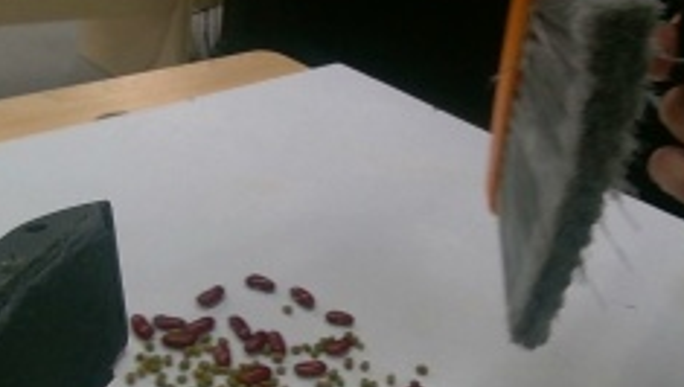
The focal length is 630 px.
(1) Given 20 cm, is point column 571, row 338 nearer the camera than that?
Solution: No.
